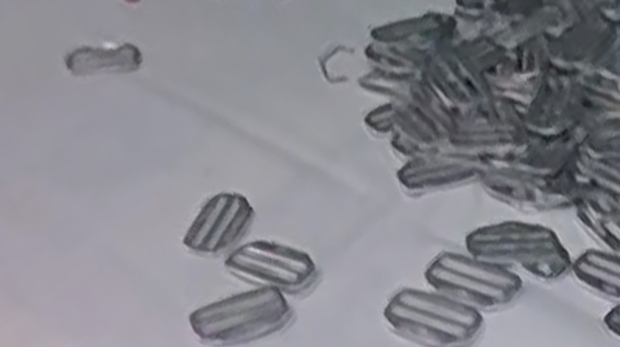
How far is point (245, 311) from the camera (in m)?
0.508
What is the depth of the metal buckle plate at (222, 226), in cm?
56.6
